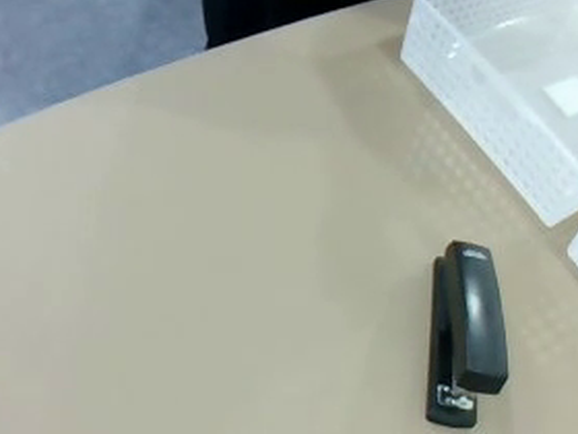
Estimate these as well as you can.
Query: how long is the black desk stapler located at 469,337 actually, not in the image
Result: 11.7cm
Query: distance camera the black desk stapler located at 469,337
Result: 42.5cm
